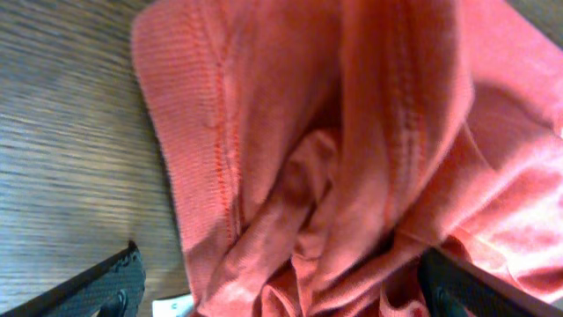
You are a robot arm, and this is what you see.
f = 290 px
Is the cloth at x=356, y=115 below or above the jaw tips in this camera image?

above

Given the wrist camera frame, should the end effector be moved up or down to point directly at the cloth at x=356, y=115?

up

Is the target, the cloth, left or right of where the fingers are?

right

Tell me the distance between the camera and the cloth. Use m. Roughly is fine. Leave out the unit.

0.07

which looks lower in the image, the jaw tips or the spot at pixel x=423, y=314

the spot at pixel x=423, y=314

